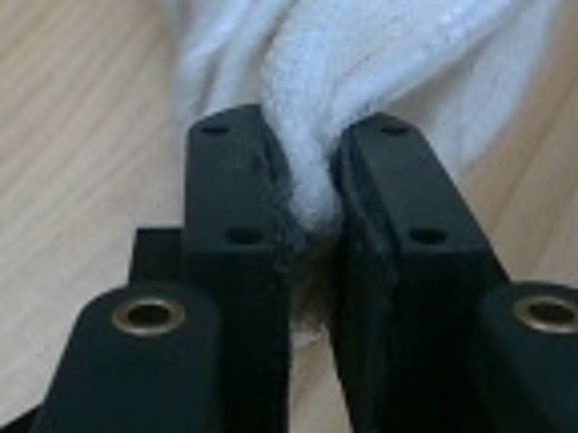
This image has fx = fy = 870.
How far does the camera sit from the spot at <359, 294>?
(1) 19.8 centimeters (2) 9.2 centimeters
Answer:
(2)
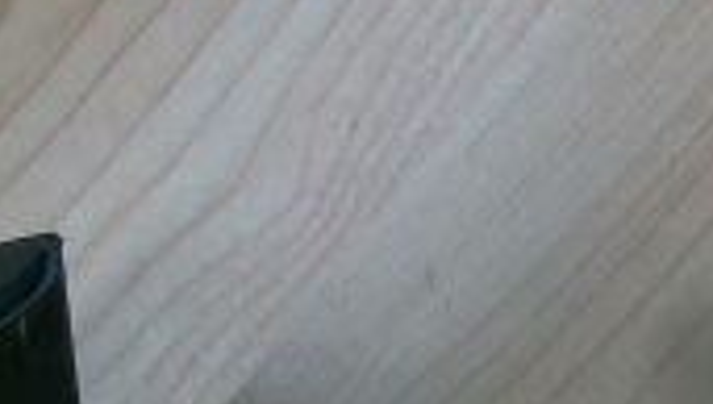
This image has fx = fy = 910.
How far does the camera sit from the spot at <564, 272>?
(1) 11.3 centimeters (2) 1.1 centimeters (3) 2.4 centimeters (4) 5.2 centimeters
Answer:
(1)
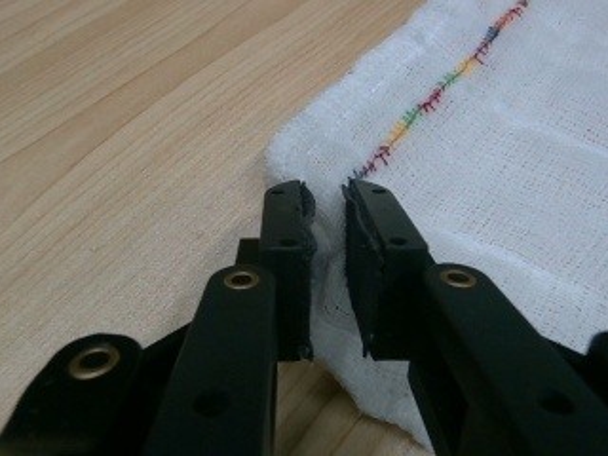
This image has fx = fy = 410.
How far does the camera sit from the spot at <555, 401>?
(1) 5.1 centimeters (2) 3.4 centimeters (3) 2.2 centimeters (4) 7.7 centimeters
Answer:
(1)
